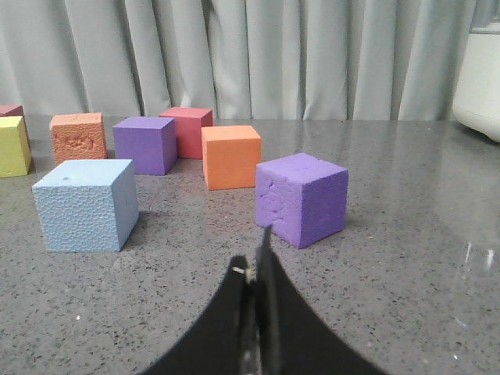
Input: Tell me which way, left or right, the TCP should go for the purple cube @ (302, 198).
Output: My answer: right.
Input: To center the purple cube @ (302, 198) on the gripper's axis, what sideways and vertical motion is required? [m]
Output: Go 0.04 m right and 0.05 m down.
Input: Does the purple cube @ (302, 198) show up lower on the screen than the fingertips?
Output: No.
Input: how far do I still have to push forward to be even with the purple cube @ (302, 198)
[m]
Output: Estimated 0.18 m.
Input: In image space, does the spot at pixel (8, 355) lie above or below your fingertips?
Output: In the photo, the spot at pixel (8, 355) is below the fingertips.
